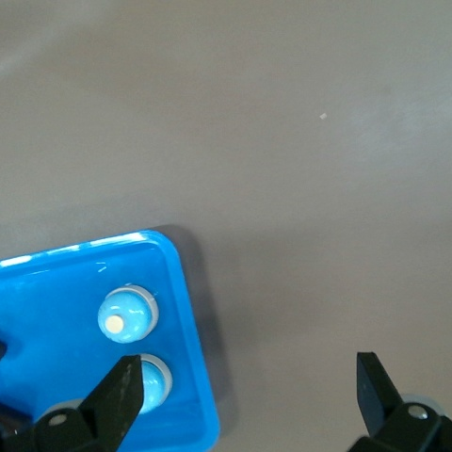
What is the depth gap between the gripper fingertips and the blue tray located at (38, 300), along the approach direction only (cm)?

Roughly 27.3 centimeters.

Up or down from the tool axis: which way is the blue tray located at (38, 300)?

Down.

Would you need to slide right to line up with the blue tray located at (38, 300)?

No.

